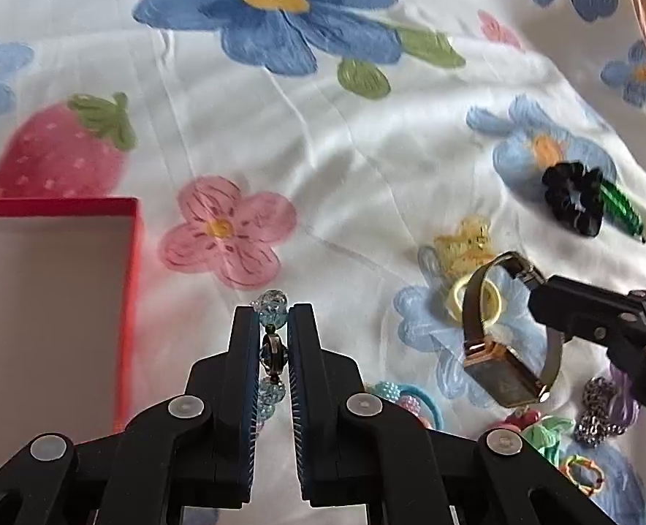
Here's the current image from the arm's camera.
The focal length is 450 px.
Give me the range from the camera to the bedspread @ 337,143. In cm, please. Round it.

32 cm.

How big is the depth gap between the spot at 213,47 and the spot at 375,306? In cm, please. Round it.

9 cm.

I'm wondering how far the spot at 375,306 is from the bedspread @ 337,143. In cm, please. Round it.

12 cm.

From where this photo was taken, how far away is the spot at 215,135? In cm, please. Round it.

30 cm.

